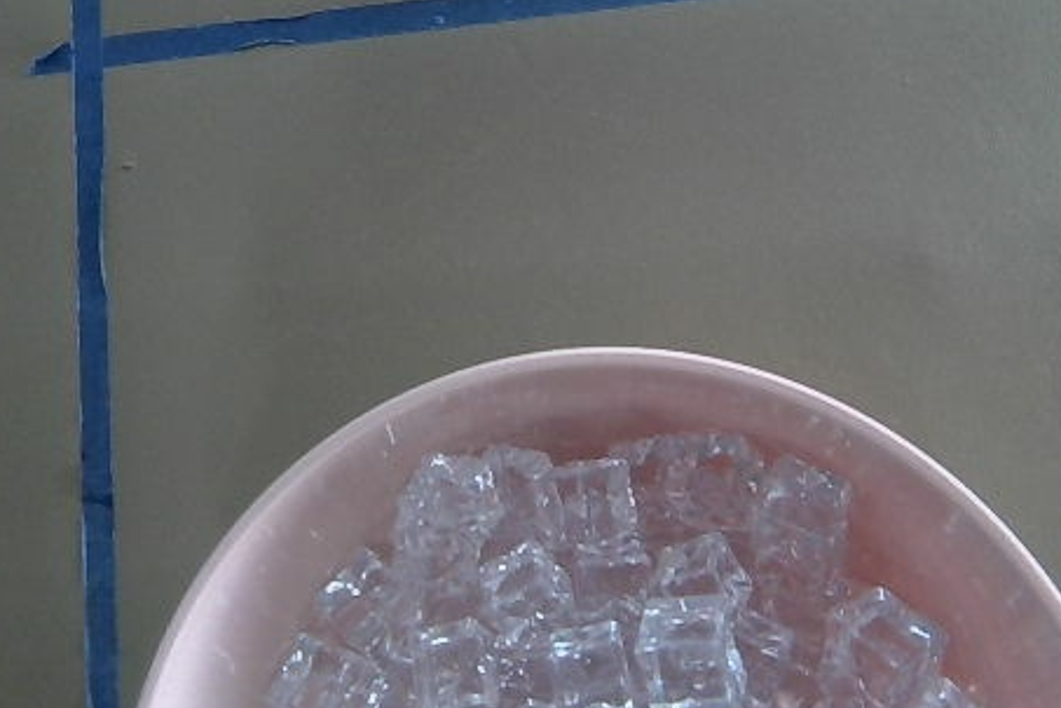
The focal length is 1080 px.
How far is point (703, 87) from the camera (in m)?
0.33
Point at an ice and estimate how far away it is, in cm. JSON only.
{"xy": [699, 566], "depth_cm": 26.7}
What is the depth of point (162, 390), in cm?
33.4
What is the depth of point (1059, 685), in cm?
21.4
